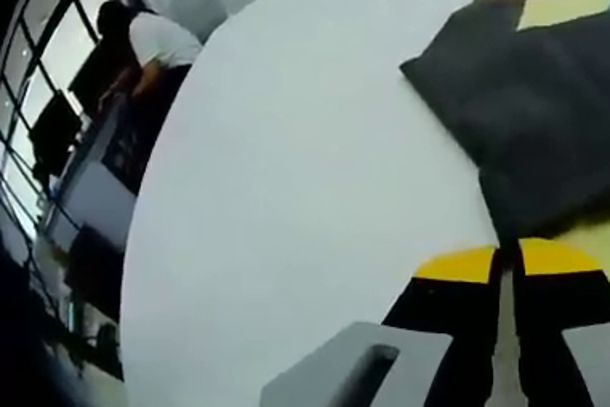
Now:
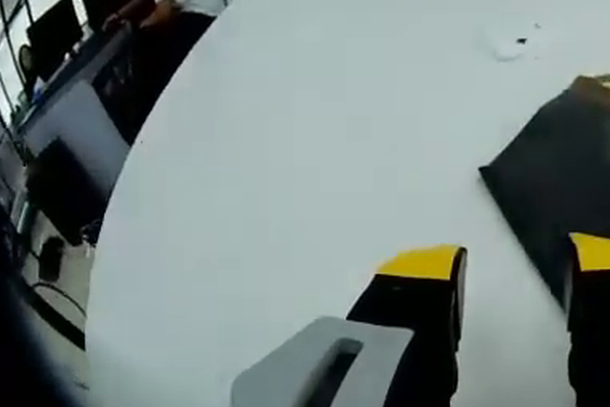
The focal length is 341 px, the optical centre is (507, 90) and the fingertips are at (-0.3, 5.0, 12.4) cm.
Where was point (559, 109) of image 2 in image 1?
[467, 11]
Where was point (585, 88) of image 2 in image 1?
out of view
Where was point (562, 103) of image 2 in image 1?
[471, 6]
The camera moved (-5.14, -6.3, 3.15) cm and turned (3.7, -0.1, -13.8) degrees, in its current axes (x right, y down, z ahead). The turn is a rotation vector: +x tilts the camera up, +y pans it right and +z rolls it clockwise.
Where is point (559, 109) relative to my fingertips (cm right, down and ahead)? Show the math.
Same point in image 1: (467, 11)
Lens distortion: small
With the camera's turn undone = (467, 11) rotated by (-3.7, 0.1, 13.8) degrees = (485, 27)
Shift in y = 27 - 109 = -82 px
Pixels from centre = 27 - 90 = -63 px
Depth = (focal length * move down - pixels from centre * move ahead) / shift = (341 * (-6.3) - (-63) * 3.15) / (-82) = (-2148.3 - (-198.45)) / (-82) = -1949.85 / (-82) = 23.8 cm
Right of the camera = (x - centre x) * depth / focal length = (559 - 507) * 23.8 / 341 = 3.6 cm
Down from the camera = (y - centre y) * depth / focal length = (109 - 90) * 23.8 / 341 = 1.3 cm
Offset = (right, down, depth) - fingertips = (3.6, 1.3, 23.8) - (-0.3, 5.0, 12.4) = (3.9, -3.7, 11.4) cm
Would the fingertips close on that exact spot? no
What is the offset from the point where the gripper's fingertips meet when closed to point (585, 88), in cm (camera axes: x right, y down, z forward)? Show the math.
Same point in image 1: out of view, so can't triangulate
Depth by eye ≈ 24.7 cm
Right of the camera = (x - centre x) * depth / focal length = (585 - 507) * 24.7 / 341 = 5.6 cm
Down from the camera = (y - centre y) * depth / focal length = (88 - 90) * 24.7 / 341 = -0.1 cm
Offset = (right, down, depth) - fingertips = (5.6, -0.1, 24.7) - (-0.3, 5.0, 12.4) = (5.9, -5.1, 12.3) cm
Would the fingertips close on that exact spot? no
